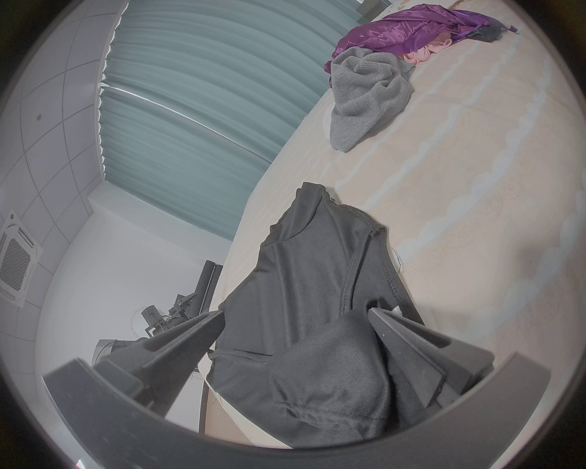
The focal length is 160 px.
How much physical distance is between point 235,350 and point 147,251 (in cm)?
258.7

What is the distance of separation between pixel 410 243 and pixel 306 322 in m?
0.14

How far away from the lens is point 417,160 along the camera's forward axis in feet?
0.43

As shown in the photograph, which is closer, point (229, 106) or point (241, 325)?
point (241, 325)

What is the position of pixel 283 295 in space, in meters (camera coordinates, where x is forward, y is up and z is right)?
(0.231, -0.093, -0.014)

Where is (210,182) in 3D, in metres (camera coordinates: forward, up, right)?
(1.801, 0.656, -1.035)

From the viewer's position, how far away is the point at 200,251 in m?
2.36

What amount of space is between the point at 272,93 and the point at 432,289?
162.0cm

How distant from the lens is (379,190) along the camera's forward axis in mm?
168

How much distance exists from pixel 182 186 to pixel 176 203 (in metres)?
0.40

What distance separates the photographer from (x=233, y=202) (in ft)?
6.65

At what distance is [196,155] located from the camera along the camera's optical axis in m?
1.51

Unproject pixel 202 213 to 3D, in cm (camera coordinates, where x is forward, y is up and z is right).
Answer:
(224.5, 33.1, -140.6)

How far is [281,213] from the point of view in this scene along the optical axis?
430 millimetres

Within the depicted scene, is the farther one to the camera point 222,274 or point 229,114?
point 229,114

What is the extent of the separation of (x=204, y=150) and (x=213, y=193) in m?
0.60

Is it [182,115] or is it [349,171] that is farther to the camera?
[182,115]

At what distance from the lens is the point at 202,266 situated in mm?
2264

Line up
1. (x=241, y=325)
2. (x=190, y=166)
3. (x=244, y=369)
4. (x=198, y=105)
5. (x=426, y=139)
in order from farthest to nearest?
(x=190, y=166), (x=198, y=105), (x=241, y=325), (x=244, y=369), (x=426, y=139)

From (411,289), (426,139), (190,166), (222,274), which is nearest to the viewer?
(411,289)

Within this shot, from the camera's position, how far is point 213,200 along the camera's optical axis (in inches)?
79.69

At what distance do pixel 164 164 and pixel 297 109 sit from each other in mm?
1730

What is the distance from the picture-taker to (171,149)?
142.3 cm
